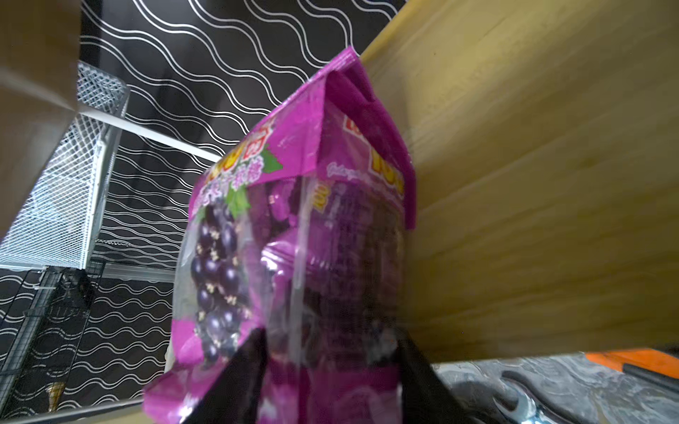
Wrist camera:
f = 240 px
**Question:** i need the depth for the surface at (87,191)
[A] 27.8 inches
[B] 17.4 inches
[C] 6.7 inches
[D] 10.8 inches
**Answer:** D

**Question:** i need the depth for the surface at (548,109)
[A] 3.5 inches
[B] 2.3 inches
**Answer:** A

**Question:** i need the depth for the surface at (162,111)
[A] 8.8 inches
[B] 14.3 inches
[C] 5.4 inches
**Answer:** B

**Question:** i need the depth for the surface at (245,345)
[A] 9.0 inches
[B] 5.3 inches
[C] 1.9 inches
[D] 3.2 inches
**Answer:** D

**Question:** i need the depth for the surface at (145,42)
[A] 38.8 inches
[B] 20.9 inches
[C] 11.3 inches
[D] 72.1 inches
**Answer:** C

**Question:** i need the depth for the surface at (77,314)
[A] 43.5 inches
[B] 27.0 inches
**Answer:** B

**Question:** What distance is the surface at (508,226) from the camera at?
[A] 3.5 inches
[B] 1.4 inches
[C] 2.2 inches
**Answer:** A

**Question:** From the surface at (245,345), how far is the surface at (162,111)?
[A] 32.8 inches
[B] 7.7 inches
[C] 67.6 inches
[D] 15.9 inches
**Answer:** D

